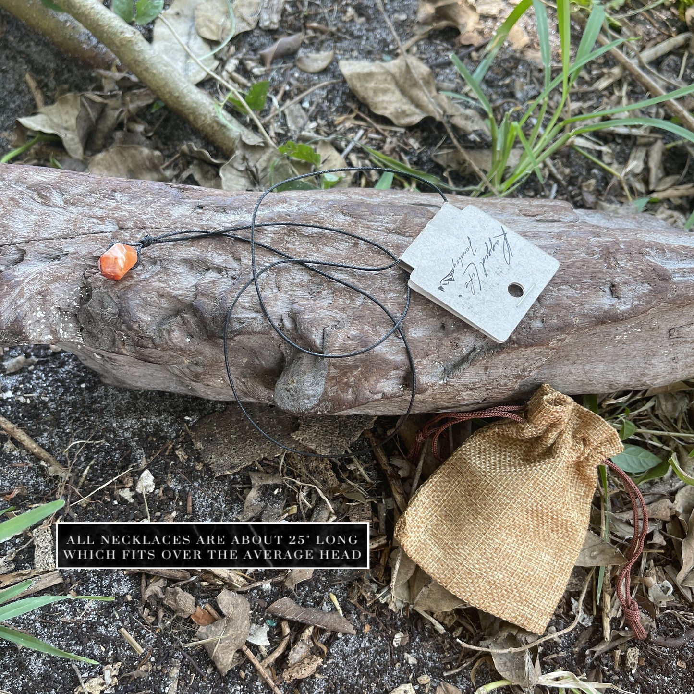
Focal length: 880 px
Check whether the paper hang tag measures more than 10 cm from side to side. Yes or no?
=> No.
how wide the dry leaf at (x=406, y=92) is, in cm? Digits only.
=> 4.4
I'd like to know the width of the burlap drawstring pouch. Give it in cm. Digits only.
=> 11.0
